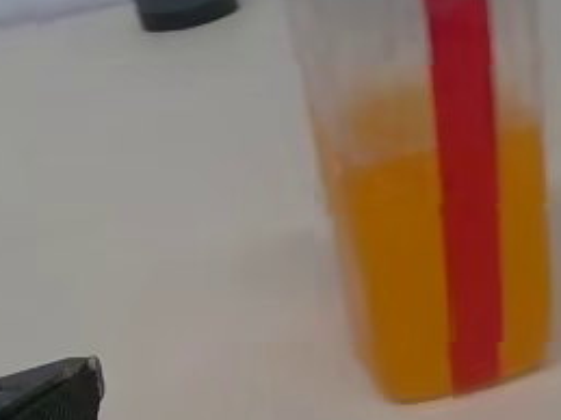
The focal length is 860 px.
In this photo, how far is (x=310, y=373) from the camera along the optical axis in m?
0.21

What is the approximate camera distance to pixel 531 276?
0.18 m

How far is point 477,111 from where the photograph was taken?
171 millimetres

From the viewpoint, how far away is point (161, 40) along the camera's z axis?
0.54m

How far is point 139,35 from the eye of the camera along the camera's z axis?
566 millimetres

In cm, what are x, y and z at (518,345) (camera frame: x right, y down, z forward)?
(5.3, 3.0, 18.8)

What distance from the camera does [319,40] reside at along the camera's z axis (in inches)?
6.74

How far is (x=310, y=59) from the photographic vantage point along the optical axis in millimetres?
177

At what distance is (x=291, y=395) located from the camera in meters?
0.20

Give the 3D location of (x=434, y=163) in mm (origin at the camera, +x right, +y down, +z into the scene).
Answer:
(31, -9, 174)

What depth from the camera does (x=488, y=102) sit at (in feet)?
0.56

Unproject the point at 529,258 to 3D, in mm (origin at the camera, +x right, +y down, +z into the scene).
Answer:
(53, 11, 182)

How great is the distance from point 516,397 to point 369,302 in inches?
1.52
